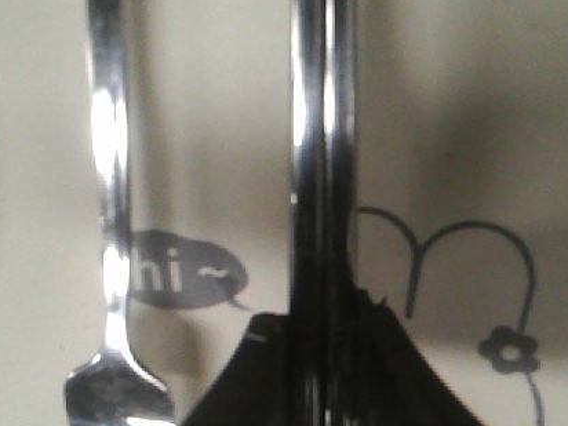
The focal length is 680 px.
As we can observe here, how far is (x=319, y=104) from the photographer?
113 millimetres

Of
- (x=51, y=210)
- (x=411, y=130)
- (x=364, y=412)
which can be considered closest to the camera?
(x=364, y=412)

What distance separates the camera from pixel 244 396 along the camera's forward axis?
87mm

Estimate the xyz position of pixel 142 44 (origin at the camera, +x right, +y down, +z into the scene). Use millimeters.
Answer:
(-27, -32, 130)

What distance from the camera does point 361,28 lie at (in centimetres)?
12.1

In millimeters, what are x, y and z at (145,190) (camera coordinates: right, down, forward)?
(-29, -5, 141)

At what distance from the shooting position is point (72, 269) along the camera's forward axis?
0.498 feet

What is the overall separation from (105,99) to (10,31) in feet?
0.07

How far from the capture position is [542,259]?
13.0cm

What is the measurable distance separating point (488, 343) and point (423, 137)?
4.6 cm

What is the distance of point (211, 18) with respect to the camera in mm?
126

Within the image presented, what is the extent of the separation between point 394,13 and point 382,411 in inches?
2.71

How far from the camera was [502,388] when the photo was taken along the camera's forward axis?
0.14m

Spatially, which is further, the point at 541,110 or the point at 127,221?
the point at 127,221

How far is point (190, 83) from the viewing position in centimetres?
13.1

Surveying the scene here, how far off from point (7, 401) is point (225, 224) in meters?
0.07

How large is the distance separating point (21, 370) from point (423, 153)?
10.7cm

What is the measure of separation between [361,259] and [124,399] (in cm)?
5.7

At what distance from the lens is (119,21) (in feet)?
0.42

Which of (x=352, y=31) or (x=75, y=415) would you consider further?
(x=75, y=415)

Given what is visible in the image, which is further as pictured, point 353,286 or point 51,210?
point 51,210

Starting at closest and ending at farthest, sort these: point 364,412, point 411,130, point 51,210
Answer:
point 364,412 → point 411,130 → point 51,210

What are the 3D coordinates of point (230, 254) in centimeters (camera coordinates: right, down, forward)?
(-1.1, 0.9, 14.4)
